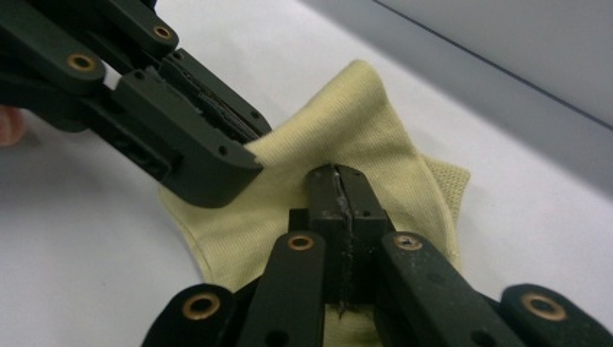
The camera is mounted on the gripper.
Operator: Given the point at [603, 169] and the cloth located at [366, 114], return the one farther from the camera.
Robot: point at [603, 169]
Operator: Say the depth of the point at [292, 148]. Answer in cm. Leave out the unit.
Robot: 8.1
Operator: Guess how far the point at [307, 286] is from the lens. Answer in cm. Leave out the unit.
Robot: 5.2
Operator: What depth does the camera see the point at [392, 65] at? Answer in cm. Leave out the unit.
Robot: 15.7
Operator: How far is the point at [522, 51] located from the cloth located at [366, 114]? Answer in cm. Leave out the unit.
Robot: 9.7
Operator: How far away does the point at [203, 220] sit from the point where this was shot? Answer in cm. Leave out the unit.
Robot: 10.9
